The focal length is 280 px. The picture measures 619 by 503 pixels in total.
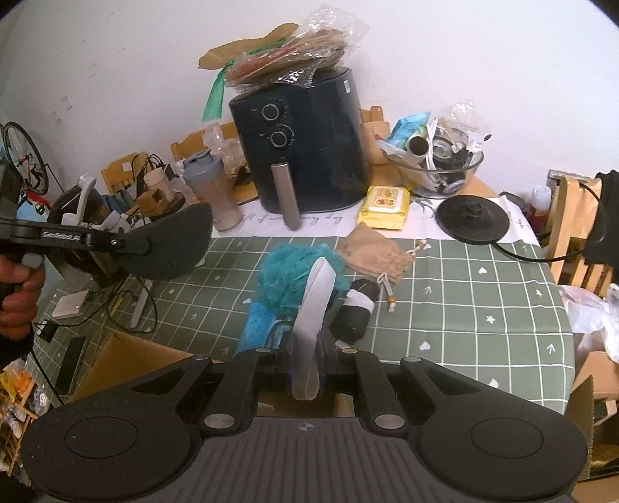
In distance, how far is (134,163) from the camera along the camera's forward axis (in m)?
1.162

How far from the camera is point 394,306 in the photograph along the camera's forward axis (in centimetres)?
40.7

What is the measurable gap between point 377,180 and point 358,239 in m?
0.255

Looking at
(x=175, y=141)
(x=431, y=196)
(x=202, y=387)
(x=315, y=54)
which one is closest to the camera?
(x=202, y=387)

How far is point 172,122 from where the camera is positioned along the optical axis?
0.977 metres

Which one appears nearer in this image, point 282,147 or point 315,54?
point 315,54

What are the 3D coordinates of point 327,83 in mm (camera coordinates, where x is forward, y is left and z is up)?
(435, -39, 327)

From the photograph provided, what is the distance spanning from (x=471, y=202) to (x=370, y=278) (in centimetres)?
26.4

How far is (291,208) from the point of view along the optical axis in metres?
0.543

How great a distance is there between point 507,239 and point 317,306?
1.597 feet

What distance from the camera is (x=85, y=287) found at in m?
0.670

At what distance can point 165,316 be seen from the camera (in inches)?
20.20

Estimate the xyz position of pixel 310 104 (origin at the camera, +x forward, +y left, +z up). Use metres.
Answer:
(0.452, -0.010, 0.290)

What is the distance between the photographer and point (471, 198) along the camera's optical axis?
1.704 feet

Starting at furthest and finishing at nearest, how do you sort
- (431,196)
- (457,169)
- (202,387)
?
(431,196)
(457,169)
(202,387)

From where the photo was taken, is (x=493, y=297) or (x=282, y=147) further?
(x=282, y=147)

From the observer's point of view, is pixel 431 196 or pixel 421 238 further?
pixel 431 196

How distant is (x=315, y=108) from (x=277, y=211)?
0.261 m

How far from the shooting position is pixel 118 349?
0.272 meters

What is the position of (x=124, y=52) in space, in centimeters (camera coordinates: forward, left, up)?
(76.7, 74.9, 90.3)

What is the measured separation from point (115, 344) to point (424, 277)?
44.3 cm

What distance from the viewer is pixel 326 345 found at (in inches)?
4.26

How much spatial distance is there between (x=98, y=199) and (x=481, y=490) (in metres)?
0.795
